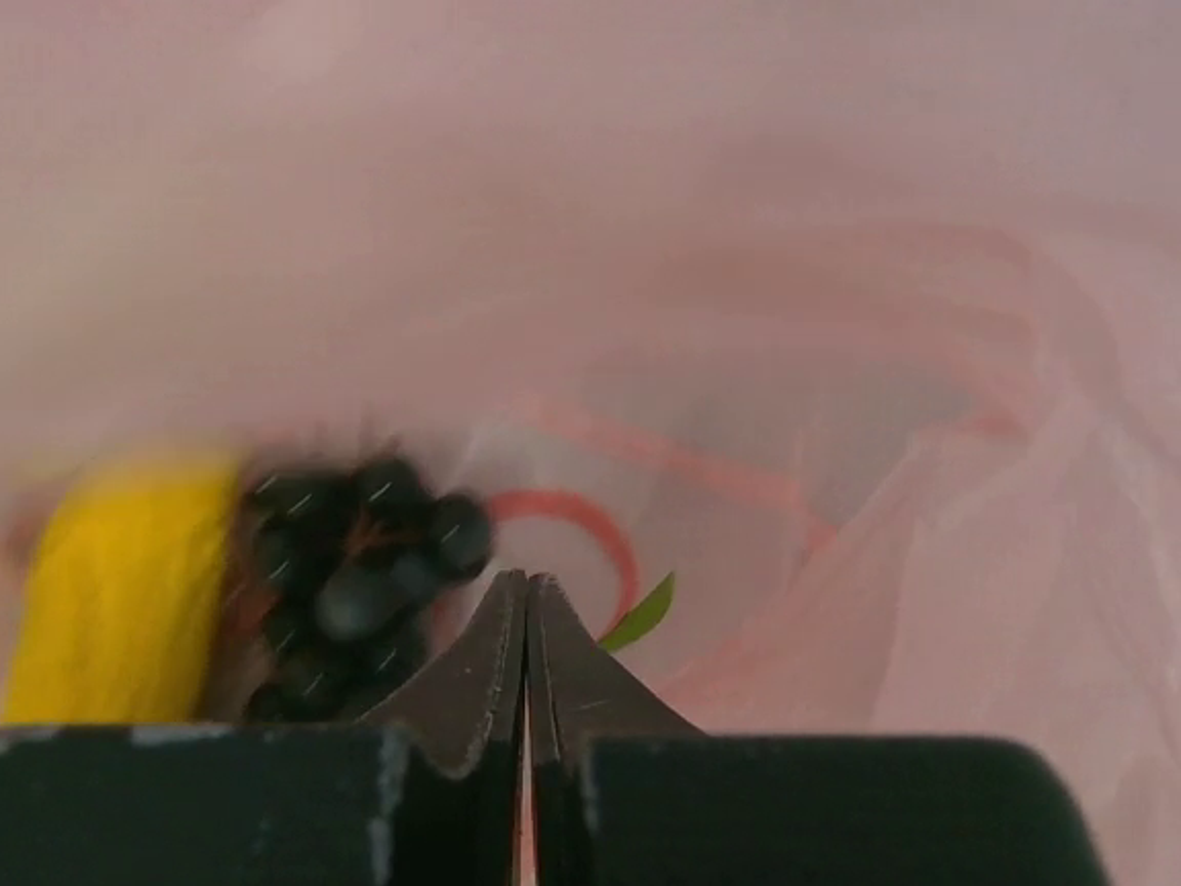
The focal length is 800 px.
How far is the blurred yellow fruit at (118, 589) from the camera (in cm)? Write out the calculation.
Physical size: about 4.9 cm
Endpoints: (26, 573), (218, 608)
Size in the image = sqrt((218 - 26)^2 + (608 - 573)^2) = 195 px
Depth = focal length * physical size / size in the image = 800 * 4.9 / 195 = 20.1 cm
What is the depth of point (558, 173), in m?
0.224
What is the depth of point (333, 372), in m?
0.227
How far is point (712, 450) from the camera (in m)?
0.227
